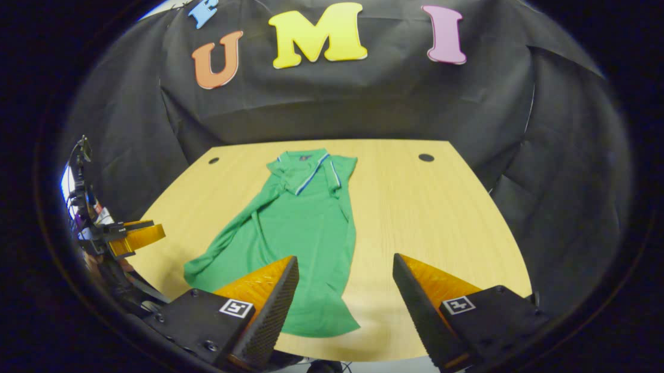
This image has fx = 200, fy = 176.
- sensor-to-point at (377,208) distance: 0.426m
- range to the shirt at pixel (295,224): 0.406m
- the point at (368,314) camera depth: 0.234m
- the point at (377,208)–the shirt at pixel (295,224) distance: 0.189m
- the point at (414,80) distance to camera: 0.538m
